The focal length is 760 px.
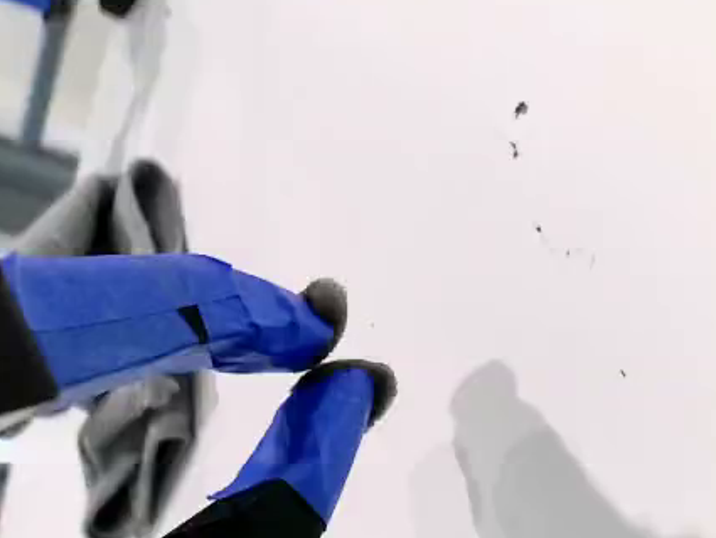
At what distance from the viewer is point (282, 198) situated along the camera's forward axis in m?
0.268

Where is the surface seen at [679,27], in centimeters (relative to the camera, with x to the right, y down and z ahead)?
(5.5, -4.1, 12.9)

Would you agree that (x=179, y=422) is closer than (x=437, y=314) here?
No

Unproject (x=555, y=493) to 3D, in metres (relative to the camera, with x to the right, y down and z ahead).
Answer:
(0.035, 0.040, 0.133)

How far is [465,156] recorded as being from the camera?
0.577ft

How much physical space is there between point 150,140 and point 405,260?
0.300 metres

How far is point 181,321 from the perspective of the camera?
0.101 metres

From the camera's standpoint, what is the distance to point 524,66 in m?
0.163

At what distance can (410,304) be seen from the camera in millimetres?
185

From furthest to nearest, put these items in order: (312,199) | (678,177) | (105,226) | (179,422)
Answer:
(105,226) → (179,422) → (312,199) → (678,177)

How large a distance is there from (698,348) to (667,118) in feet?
0.131

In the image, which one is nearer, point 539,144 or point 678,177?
point 678,177

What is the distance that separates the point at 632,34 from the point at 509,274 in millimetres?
51

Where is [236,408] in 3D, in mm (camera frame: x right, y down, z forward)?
(-43, 50, 275)

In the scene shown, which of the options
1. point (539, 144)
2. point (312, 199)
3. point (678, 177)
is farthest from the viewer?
point (312, 199)

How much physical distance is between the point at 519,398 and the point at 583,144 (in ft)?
0.166

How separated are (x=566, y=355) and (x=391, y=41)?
11.8 centimetres

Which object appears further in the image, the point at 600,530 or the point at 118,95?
the point at 118,95

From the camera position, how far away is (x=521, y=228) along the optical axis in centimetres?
15.5

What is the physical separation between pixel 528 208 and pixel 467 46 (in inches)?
2.04

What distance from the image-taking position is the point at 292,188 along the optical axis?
26.2 cm

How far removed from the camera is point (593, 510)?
0.125m

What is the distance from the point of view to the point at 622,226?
0.131m
